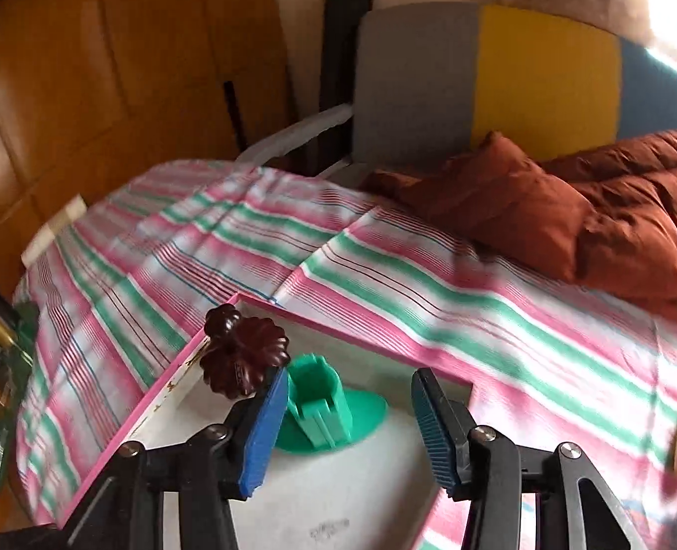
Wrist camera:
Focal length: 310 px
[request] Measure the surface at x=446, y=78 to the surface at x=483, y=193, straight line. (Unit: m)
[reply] Approximately 0.630 metres
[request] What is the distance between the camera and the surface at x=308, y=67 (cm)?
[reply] Approximately 113.8 centimetres
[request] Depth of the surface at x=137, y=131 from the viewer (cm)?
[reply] Approximately 75.2 centimetres
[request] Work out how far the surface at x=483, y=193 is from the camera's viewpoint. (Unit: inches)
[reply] Approximately 9.8 inches
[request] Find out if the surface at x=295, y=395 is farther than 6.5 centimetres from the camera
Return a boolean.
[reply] True
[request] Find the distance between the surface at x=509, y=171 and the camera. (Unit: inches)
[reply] Approximately 8.9 inches
